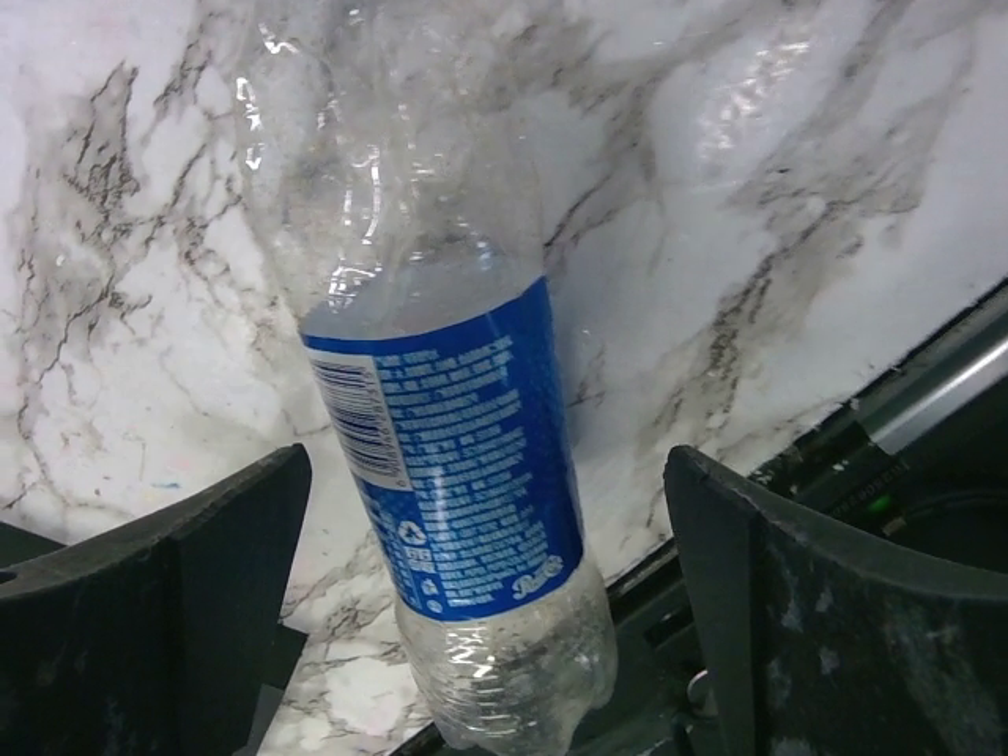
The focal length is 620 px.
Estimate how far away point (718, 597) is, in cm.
11.1
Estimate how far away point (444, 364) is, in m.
0.123
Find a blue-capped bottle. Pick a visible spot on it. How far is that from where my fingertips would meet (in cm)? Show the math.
Where the fingertips would meet: pixel (484, 463), depth ~ 14.9 cm
Blue-capped bottle: pixel (389, 181), depth ~ 16.0 cm
Forward = object depth - fingertip depth = 16.0 - 14.9 = 1.1 cm
Right of the fingertips ~ -2.5 cm
Down from the fingertips ~ -7.2 cm
Distance = sqrt(forward**2 + right**2 + down**2) = sqrt(1.1**2 + (-2.5)**2 + (-7.2)**2) = 7.7 cm
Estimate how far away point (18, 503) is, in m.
0.227
